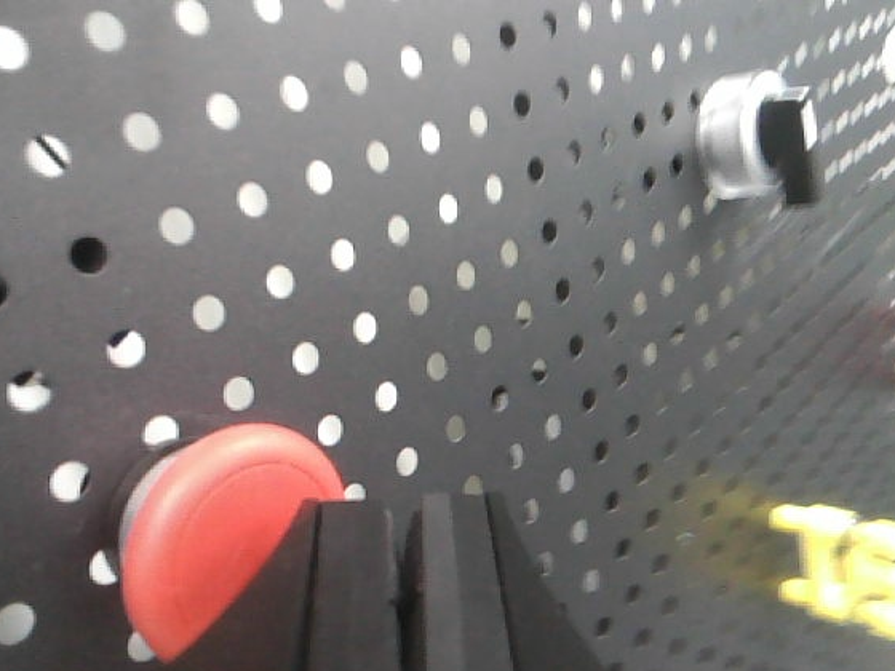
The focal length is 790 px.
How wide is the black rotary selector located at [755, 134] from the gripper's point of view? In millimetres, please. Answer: 33mm
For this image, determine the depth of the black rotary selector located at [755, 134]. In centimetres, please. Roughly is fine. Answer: 23cm
